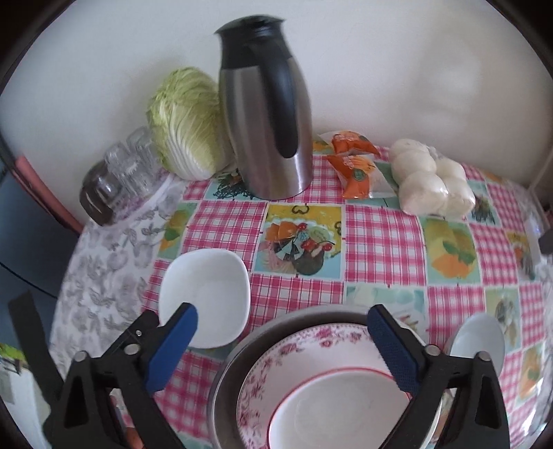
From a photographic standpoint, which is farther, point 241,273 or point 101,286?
point 101,286

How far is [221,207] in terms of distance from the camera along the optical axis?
0.346m

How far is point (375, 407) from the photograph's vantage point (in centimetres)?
15.7

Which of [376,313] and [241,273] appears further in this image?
[241,273]

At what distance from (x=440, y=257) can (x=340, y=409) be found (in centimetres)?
25.0

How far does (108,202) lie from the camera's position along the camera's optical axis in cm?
36.3

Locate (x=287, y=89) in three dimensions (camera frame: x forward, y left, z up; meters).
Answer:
(0.151, -0.006, 0.135)

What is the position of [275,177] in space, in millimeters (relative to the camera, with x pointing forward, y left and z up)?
(302, 7, 97)

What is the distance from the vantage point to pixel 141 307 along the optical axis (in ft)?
0.889

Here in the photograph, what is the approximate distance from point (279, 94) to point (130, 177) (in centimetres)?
33.8

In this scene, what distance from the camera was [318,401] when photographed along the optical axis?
17.2 cm

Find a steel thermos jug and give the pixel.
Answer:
(266, 117)

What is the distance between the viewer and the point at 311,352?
0.193m

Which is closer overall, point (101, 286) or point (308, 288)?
point (308, 288)

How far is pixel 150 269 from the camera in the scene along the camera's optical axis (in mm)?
302

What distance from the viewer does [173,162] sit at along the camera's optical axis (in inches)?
12.24

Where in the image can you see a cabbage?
(187, 121)

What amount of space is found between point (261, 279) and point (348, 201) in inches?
7.14

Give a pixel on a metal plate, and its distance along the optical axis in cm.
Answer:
(228,366), 17.1 cm

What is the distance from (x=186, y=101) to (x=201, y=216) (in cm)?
19.0

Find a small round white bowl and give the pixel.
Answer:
[480, 342]

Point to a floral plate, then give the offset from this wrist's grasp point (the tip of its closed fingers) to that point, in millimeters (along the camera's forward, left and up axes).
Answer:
(297, 356), offset (61, -16, -76)
